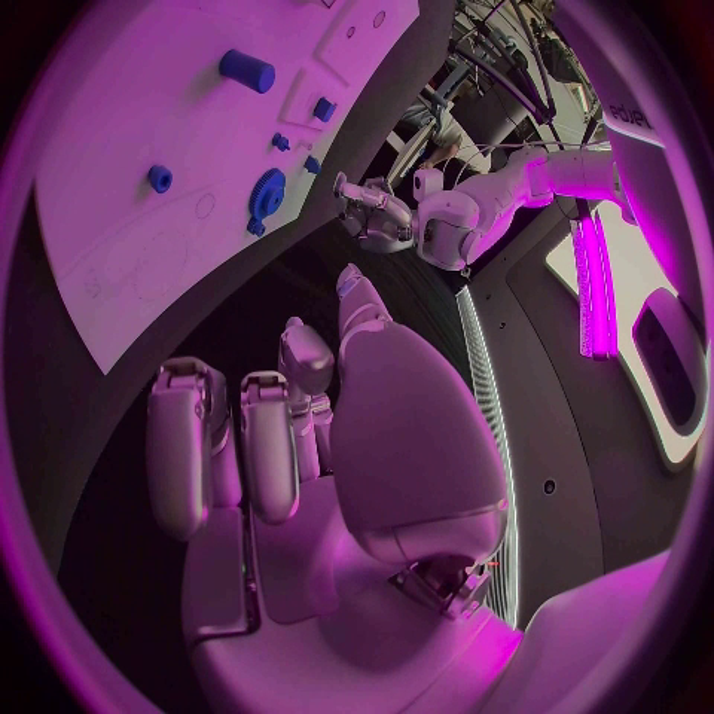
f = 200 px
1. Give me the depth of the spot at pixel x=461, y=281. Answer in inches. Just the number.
97.5
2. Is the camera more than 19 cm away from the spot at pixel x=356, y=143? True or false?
True.
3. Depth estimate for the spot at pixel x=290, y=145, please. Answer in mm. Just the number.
197
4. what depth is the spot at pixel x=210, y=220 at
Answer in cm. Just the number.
16.4
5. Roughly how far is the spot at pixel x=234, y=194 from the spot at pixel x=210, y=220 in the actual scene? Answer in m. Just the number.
0.036
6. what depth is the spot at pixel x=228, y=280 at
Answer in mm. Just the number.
286
